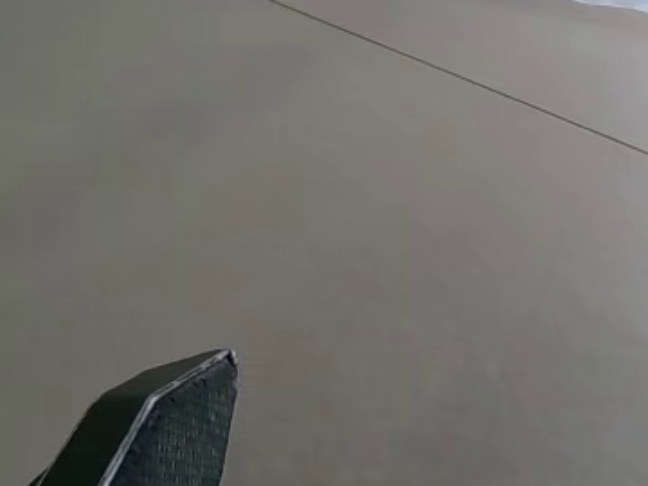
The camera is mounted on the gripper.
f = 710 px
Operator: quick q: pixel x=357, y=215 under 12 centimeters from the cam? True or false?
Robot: false
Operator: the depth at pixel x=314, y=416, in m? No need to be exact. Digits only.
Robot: 0.17
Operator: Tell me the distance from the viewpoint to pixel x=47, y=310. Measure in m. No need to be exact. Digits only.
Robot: 0.19
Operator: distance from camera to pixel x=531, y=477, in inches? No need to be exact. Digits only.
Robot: 6
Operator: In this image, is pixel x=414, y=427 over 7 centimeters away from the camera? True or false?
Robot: true
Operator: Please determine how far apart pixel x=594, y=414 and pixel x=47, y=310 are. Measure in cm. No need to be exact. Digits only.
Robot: 14
